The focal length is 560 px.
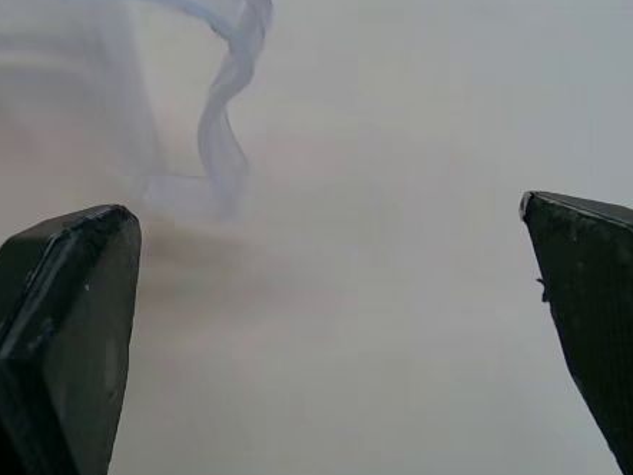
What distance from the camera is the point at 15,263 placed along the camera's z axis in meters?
0.06

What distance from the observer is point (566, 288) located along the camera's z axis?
89mm

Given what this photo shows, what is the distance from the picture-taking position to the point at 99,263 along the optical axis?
7.2cm

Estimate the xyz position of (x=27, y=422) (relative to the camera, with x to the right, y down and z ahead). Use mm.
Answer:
(-30, 19, 56)

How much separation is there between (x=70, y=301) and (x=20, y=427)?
0.047ft

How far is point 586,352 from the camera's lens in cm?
8.3

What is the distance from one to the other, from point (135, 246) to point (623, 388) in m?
0.08

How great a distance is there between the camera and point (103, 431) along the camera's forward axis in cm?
7.1

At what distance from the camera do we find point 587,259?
8.3cm

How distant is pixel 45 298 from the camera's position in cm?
6.0

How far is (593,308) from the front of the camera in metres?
0.08

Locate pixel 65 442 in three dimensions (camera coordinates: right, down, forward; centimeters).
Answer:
(-2.8, 2.3, 6.0)
